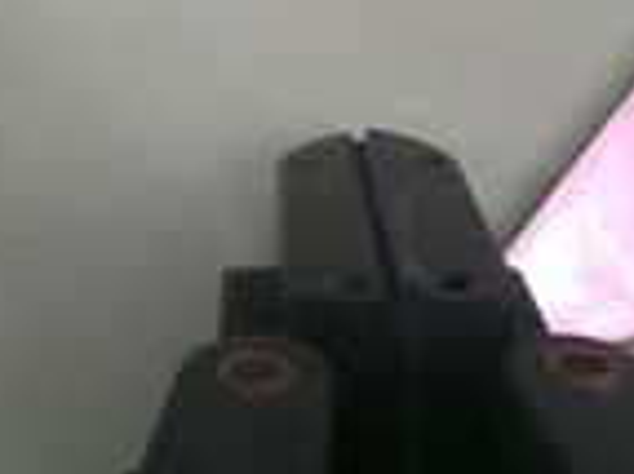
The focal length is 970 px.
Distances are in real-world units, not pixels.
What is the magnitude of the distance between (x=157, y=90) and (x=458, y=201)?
45mm

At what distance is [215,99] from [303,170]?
0.067 ft

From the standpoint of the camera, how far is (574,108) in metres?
0.115

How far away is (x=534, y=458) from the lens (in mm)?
67

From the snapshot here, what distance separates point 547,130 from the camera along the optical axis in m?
0.115

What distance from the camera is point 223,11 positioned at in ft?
0.379

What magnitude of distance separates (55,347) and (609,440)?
0.232 feet

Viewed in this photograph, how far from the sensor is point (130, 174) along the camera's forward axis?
115 mm

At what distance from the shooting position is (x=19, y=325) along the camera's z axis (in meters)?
0.115

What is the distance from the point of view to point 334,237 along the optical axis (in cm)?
8.2

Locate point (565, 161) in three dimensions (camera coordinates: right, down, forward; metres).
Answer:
(0.029, -0.009, 0.115)

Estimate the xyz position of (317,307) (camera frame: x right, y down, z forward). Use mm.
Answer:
(0, 5, 76)

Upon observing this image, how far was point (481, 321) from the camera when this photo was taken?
0.077 m

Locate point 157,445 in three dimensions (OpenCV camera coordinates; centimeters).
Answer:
(-1.0, 1.3, 6.4)

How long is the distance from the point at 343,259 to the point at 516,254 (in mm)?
40

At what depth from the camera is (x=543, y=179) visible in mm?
115

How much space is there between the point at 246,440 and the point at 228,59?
62mm
